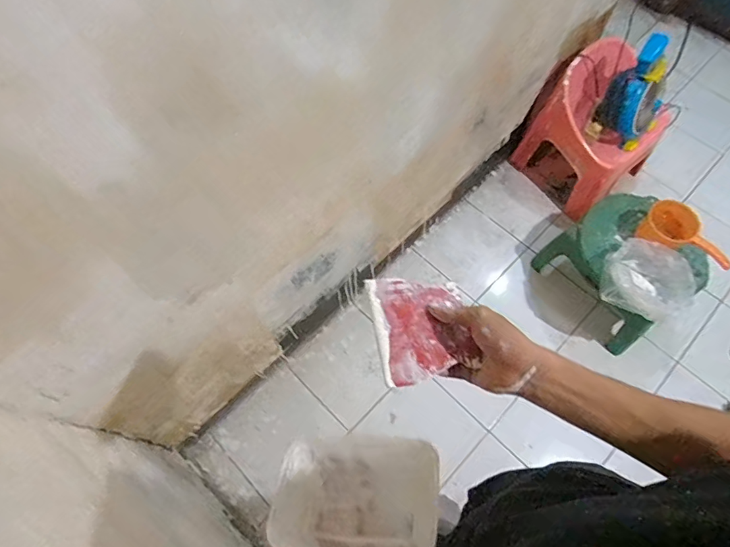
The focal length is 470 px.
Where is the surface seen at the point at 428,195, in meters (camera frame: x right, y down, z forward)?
(0.201, -0.246, 1.468)

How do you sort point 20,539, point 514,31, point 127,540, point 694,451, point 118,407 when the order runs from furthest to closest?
point 514,31 → point 118,407 → point 127,540 → point 20,539 → point 694,451

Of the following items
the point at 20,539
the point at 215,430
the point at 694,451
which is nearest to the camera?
the point at 694,451

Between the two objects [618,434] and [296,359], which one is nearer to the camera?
[618,434]

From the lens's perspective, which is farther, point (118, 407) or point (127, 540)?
point (118, 407)

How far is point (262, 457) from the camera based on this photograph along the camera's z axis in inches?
53.02

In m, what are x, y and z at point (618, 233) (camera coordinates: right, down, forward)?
(0.737, -0.117, 1.338)

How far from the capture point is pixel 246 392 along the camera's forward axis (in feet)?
4.62

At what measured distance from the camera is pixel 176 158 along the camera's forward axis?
637 mm

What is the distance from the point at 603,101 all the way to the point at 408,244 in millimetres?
735

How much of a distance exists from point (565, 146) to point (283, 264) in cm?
100.1

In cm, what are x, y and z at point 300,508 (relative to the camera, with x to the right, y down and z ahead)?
(-7.0, 25.4, 51.1)

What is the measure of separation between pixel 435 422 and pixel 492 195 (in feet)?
2.72

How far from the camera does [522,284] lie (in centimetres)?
155.9

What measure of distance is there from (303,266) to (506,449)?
774mm

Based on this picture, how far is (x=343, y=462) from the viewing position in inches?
21.28

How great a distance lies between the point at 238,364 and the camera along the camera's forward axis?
46.93 inches

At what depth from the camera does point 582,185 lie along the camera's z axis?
1550 mm

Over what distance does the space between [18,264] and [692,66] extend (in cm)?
214.0

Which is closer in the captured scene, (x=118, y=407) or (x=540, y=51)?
(x=118, y=407)

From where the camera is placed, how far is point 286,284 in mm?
1111

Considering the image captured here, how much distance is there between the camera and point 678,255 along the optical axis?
4.053ft

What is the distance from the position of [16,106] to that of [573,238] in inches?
52.73
